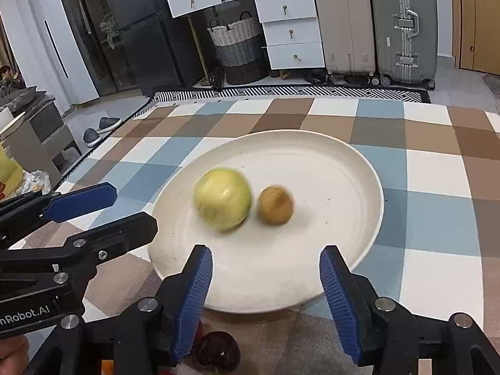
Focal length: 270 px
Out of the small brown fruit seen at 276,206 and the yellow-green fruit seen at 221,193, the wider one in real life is the yellow-green fruit.
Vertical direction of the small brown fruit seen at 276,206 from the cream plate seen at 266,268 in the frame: up
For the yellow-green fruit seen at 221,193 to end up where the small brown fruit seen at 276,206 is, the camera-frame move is 4.2 cm right, 1.0 cm down and 0.3 cm forward.
